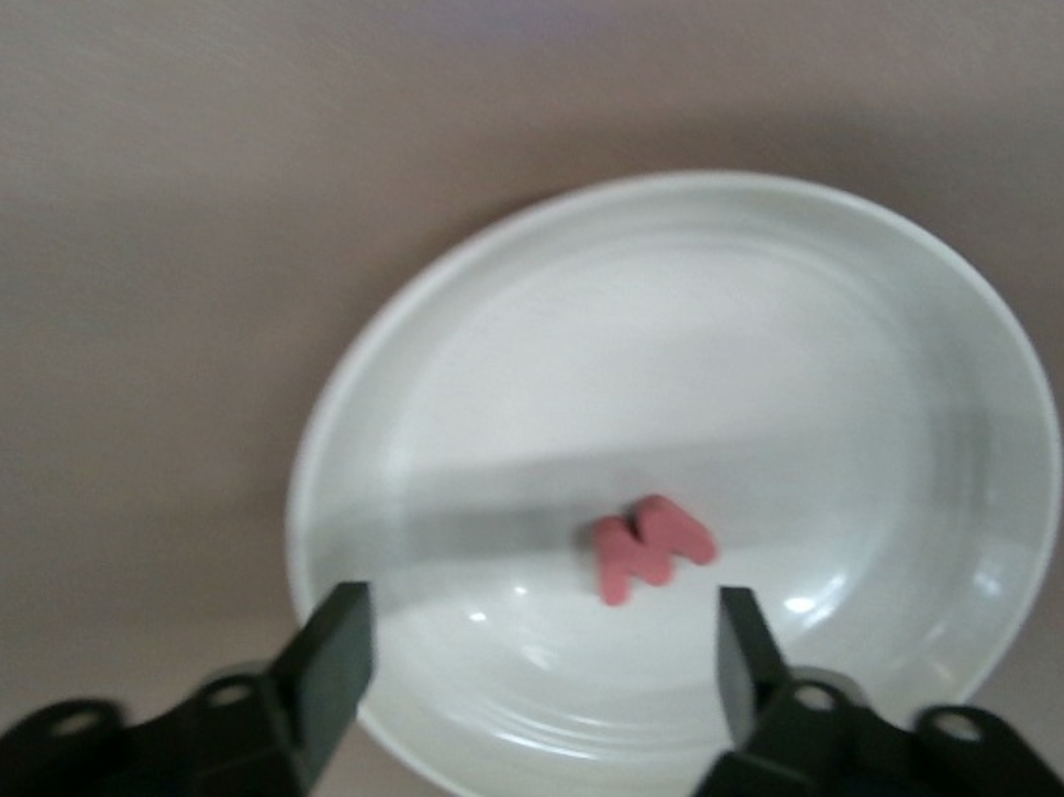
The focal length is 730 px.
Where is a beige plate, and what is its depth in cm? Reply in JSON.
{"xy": [462, 302], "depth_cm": 16.7}
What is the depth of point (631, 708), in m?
0.226
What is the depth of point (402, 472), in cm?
18.8
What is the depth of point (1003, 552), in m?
0.201
